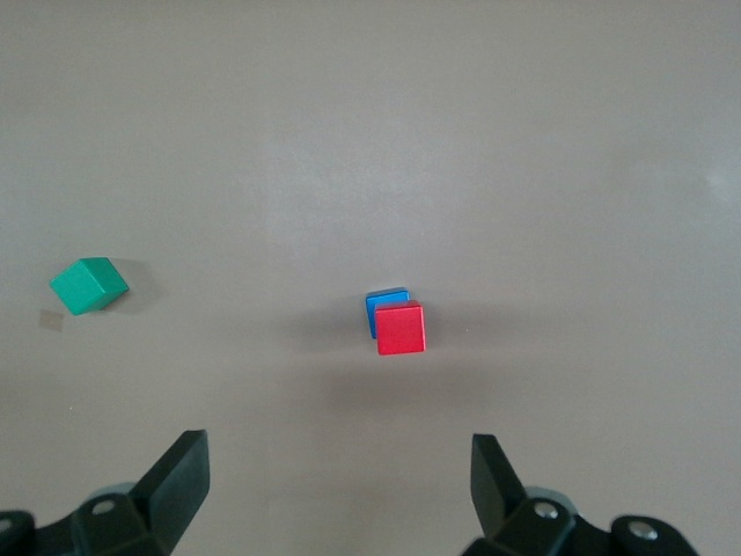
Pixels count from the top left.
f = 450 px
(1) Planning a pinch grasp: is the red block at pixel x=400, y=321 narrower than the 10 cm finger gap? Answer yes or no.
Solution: Yes.
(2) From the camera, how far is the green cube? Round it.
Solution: 51 cm.
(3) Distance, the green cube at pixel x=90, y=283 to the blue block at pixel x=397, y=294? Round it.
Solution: Best guess: 35 cm.
